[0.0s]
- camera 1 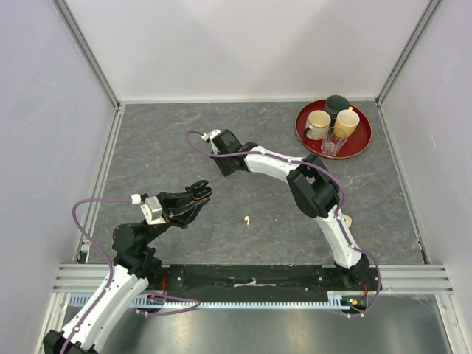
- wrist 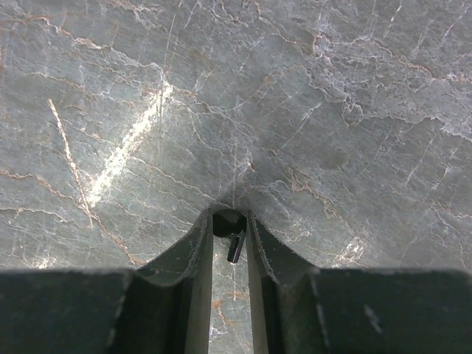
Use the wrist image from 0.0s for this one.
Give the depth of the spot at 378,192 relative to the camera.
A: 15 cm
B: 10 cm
A
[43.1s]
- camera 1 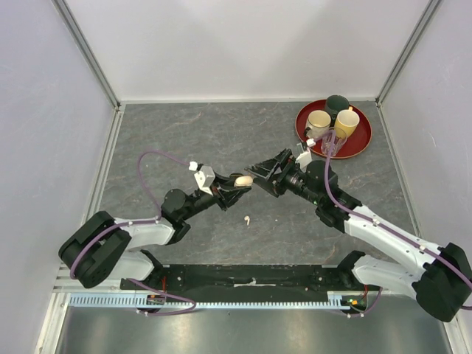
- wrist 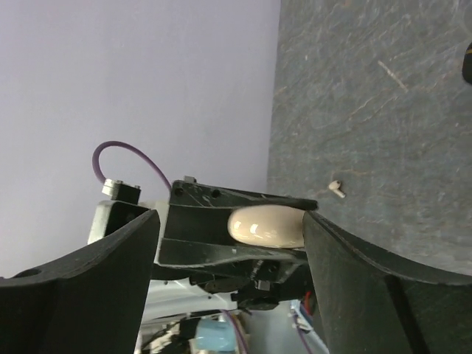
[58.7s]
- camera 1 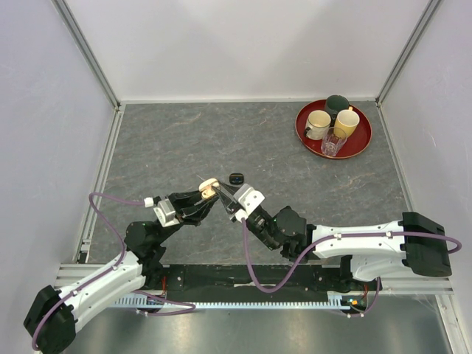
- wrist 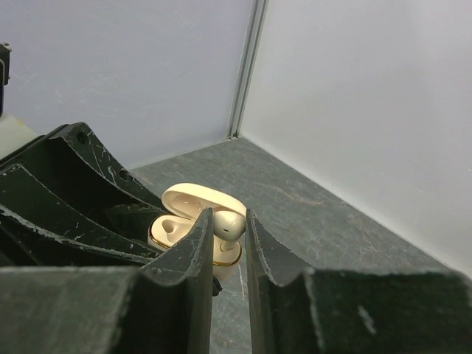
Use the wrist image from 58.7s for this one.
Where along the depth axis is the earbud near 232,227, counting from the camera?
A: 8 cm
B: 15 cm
B
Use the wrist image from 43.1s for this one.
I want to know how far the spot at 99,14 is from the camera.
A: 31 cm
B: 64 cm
B
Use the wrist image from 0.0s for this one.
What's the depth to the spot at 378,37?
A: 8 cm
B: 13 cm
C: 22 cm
B
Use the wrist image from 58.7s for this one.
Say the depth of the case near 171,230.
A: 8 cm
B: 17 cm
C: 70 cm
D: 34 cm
B
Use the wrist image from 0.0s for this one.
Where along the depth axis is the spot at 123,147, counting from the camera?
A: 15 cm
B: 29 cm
A
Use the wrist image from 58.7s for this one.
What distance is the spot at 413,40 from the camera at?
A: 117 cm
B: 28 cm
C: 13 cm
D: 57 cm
D
